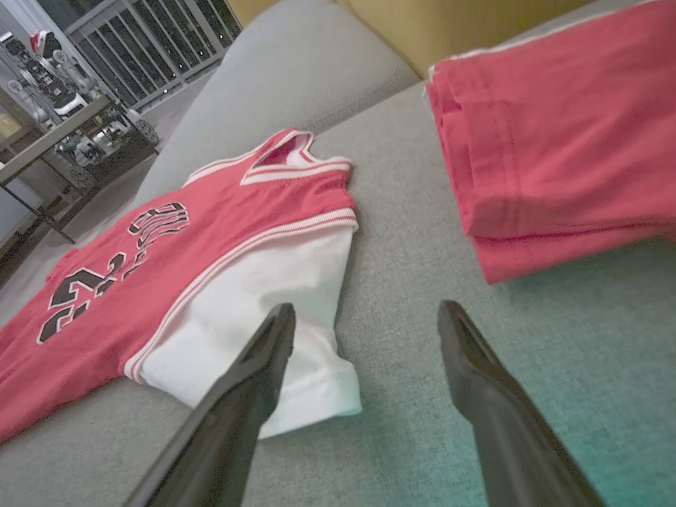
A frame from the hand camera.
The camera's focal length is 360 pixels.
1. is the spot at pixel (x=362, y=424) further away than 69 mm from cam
Yes.
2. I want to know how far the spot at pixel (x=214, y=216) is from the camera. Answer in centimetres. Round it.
It's 28 cm away.
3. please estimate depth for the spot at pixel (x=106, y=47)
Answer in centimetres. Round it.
It's roughly 291 cm from the lens.
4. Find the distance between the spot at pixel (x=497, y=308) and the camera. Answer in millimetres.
Around 142 mm.
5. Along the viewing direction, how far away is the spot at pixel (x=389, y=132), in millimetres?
About 286 mm.
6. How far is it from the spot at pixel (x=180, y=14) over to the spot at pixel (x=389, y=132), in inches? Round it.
Around 132 in.
